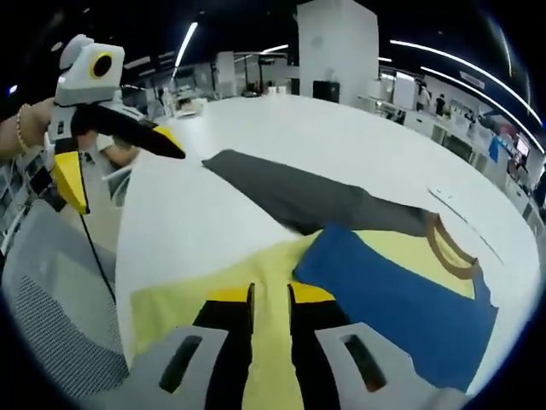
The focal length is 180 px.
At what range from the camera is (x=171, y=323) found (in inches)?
5.15

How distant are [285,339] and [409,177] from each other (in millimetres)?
399

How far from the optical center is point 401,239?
0.195 m

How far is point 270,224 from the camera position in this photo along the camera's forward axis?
0.238 metres

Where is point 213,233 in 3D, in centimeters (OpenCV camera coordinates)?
(-7.5, 3.8, 22.9)

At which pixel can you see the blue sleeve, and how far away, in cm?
(401, 295), 13.7 cm

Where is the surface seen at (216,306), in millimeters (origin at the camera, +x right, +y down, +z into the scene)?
(-27, 50, 77)

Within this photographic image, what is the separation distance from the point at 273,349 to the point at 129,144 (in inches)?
9.84

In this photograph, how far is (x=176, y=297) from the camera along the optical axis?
0.155 meters

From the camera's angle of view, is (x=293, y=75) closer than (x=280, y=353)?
No

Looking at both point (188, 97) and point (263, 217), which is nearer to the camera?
point (263, 217)

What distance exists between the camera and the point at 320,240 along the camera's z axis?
194mm

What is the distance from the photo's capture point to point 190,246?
213mm

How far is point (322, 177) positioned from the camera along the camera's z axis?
31.4 cm

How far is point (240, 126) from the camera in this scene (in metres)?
0.596

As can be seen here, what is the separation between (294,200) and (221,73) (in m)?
5.783

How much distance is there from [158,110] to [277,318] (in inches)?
237.49

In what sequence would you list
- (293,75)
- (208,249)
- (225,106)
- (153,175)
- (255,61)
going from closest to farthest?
(208,249) < (153,175) < (225,106) < (293,75) < (255,61)

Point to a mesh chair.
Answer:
[51,316]
